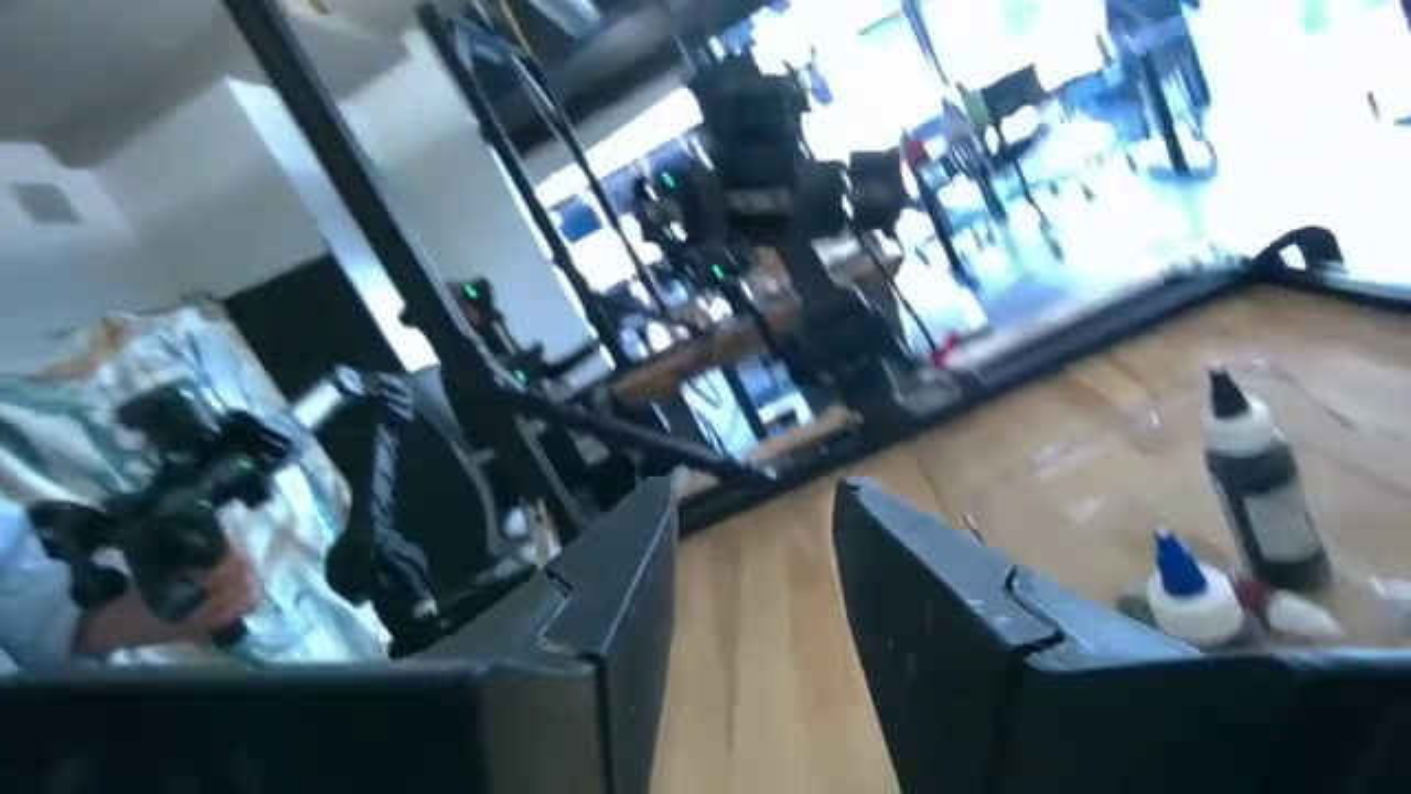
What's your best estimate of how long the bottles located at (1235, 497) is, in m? Probably 0.118m.
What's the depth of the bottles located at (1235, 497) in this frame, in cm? The camera is 34.6cm from the bottles located at (1235, 497).
